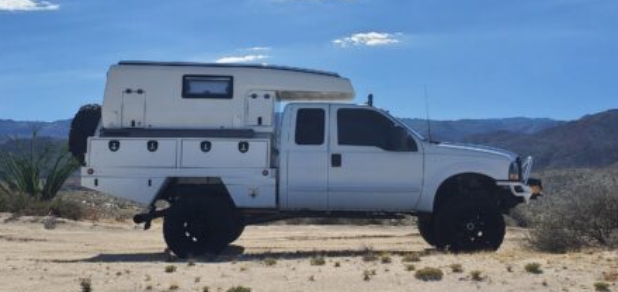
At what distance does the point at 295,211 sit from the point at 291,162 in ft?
2.48

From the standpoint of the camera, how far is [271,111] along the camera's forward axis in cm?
1151

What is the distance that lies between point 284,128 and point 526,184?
3596mm

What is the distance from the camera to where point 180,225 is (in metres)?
11.3

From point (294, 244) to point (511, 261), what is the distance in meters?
5.18

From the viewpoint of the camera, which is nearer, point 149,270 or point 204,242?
point 149,270

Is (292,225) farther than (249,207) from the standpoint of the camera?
Yes

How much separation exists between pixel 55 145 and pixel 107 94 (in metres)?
11.7

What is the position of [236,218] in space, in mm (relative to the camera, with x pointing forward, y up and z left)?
(11703, -1061, 1060)

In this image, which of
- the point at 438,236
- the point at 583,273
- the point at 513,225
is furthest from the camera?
the point at 513,225

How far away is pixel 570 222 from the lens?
465 inches

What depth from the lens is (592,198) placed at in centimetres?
1177

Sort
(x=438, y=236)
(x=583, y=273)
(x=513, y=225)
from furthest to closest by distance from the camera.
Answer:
(x=513, y=225) > (x=438, y=236) > (x=583, y=273)

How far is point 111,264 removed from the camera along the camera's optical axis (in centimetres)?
1037

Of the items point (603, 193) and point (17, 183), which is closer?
point (603, 193)

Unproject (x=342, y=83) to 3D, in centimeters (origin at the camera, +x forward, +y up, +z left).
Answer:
(1197, 94, -50)

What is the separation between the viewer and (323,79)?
11.9 metres

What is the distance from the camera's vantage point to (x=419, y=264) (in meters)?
9.51

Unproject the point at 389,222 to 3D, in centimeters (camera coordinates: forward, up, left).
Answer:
(2127, -205, -216)

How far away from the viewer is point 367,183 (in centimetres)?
1144

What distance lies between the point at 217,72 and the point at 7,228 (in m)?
7.59

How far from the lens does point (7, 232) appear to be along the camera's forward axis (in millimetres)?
15751

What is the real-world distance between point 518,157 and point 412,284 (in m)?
4.11
